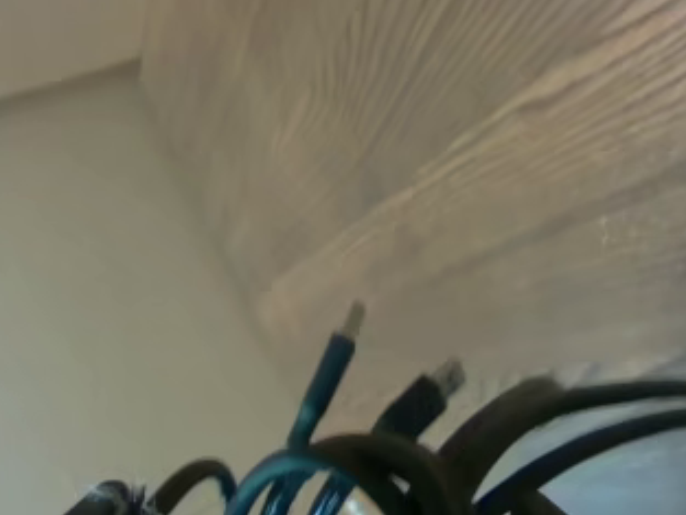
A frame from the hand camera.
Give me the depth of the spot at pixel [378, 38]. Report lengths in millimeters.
497mm

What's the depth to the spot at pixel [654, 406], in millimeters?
414mm

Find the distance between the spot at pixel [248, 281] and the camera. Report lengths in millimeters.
978mm

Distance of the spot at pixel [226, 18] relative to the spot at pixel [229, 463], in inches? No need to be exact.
23in

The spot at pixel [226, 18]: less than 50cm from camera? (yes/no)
no

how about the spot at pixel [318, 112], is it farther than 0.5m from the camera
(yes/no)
yes

